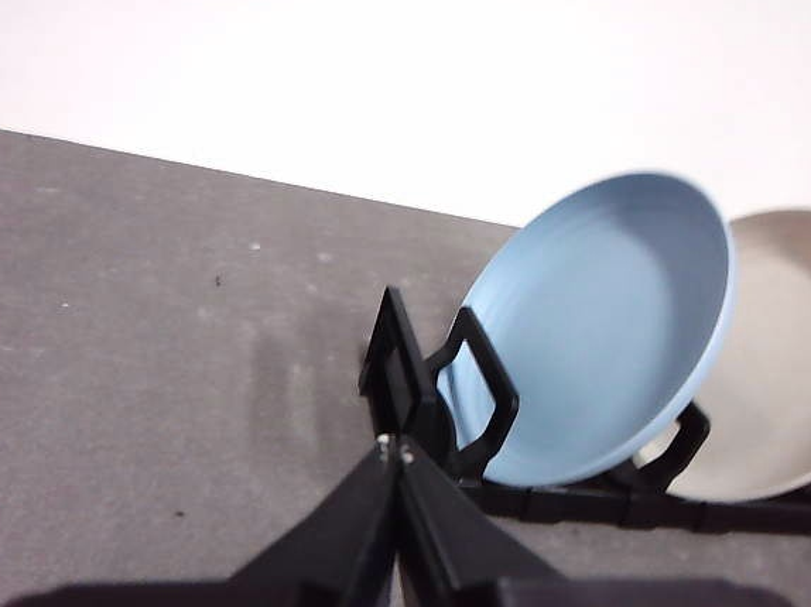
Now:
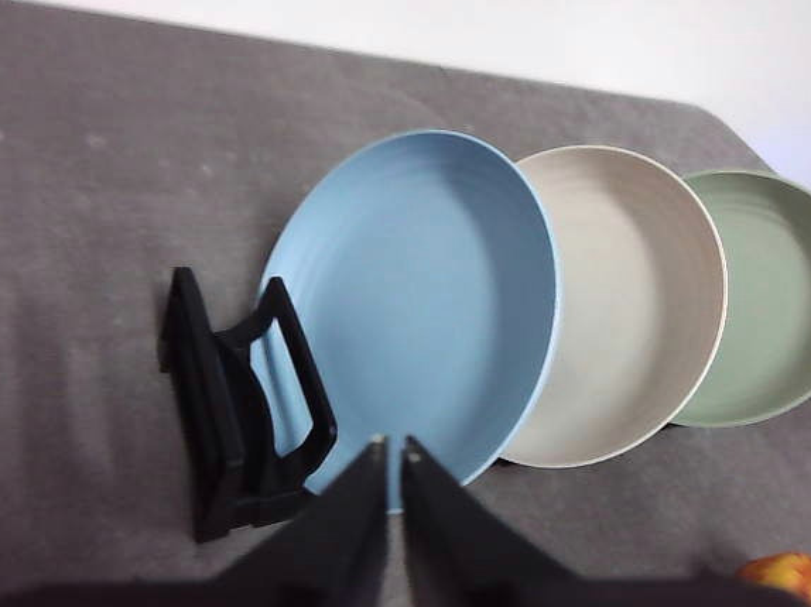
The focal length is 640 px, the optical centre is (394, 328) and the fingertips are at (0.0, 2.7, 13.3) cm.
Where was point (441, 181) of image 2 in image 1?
[625, 225]
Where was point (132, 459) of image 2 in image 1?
[332, 445]
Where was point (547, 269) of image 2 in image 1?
[719, 273]
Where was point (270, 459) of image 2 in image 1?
[452, 450]
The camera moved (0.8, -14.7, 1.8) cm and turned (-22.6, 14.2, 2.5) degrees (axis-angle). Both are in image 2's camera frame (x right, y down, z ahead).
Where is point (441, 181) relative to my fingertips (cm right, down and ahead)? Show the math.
In image 1: (625, 225)
Lens distortion: small
With the camera's turn undone = (625, 225) rotated by (22.6, -14.2, -2.5) degrees = (466, -61)
Parallax in y = -61 − 181 = -242 px
Pixels from centre = -61 − 328 = -389 px
Depth = (focal length × move down − pixels from centre × move ahead) / parallax = (640 × (-14.7) − (-389) × 1.8) / (-242) = (-9408 − (-700.2)) / (-242) = -8707.8 / (-242) = 36.0 cm
Right of the camera = (x − centre x) × depth / focal length = (441 − 394) × 36.0 / 640 = 2.6 cm
Down from the camera = (y − centre y) × depth / focal length = (181 − 328) × 36.0 / 640 = -8.3 cm
Offset = (right, down, depth) − fingertips = (2.6, -8.3, 36.0) − (0.0, 2.7, 13.3) = (2.6, -11.0, 22.7) cm
Would closing now pinch that exact spot? no
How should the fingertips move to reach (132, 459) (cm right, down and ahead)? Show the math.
In image 1: (332, 445)
Lens distortion: small
With the camera's turn undone = (332, 445) rotated by (22.6, -14.2, -2.5) degrees = (161, 194)
Parallax in y = 194 − 459 = -265 px
Pixels from centre = 194 − 328 = -134 px
Depth = (focal length × move down − pixels from centre × move ahead) / parallax = (640 × (-14.7) − (-134) × 1.8) / (-265) = (-9408 − (-241.2)) / (-265) = -9166.8 / (-265) = 34.6 cm
Right of the camera = (x − centre x) × depth / focal length = (132 − 394) × 34.6 / 640 = -14.2 cm
Down from the camera = (y − centre y) × depth / focal length = (459 − 328) × 34.6 / 640 = 7.1 cm
Offset = (right, down, depth) − fingertips = (-14.2, 7.1, 34.6) − (0.0, 2.7, 13.3) = (-14.2, 4.4, 21.3) cm
Would closing now pinch that exact spot? no
